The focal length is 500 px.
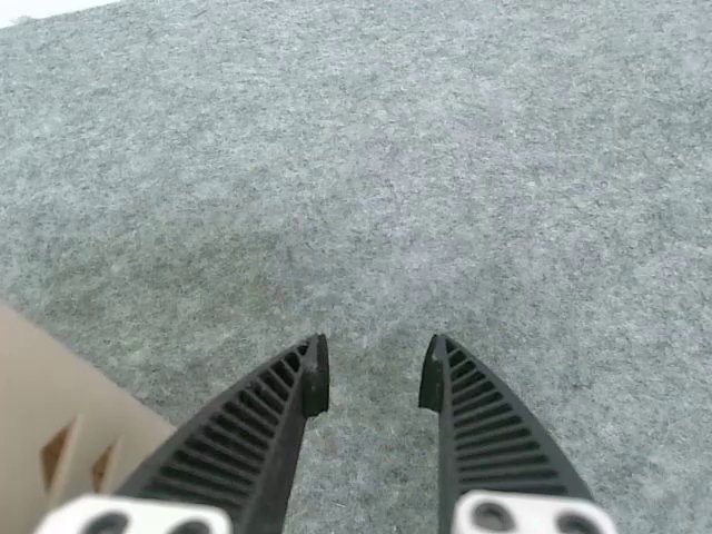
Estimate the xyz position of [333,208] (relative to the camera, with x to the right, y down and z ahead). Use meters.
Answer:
(-0.009, -0.027, 0.246)

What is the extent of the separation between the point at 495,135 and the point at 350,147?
0.249 feet

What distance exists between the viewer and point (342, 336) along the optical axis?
0.21 m

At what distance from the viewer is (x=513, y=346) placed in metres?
0.21

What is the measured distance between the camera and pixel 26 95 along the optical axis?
0.29m

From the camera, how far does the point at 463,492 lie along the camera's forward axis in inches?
2.94

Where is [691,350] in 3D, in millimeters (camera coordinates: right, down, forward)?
(137, 36, 205)

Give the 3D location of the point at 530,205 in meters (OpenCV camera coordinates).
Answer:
(0.086, -0.028, 0.243)

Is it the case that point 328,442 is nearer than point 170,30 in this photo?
Yes

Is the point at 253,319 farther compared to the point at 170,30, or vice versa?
the point at 170,30

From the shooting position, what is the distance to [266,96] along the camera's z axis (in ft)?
0.93

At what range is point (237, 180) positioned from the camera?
0.26 metres

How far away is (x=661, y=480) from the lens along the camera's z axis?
0.18 meters

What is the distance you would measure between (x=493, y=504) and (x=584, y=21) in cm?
32.1

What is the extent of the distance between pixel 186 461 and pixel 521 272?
0.572 ft

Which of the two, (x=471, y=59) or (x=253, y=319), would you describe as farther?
(x=471, y=59)

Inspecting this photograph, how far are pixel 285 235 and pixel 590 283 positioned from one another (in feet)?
0.45

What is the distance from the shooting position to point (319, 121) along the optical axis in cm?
27.4

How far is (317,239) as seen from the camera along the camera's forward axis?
0.779ft

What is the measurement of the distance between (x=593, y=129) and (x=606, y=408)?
0.14 meters

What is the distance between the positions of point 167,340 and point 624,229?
0.21m
